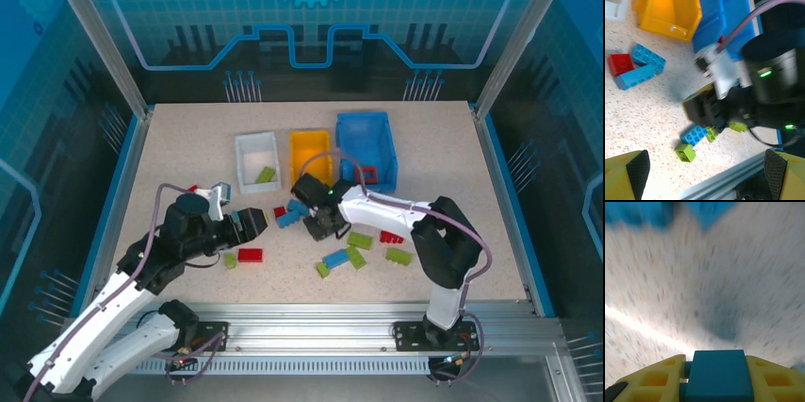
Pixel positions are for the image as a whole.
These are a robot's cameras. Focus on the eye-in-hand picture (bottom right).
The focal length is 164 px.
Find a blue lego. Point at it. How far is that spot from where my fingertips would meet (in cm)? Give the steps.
Where the fingertips would meet: at (716, 364), depth ≈ 9.3 cm
Blue lego: at (719, 375), depth ≈ 6.9 cm
Forward = object depth - fingertip depth = 6.9 - 9.3 = -2.4 cm
Right of the fingertips ≈ 0.1 cm
Down from the fingertips ≈ -0.4 cm
Distance = √(forward² + right² + down²) = √((-2.4)² + 0.1² + (-0.4)²) = 2.4 cm
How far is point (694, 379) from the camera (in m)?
0.069
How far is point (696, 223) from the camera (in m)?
0.111
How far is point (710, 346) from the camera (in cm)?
13.2
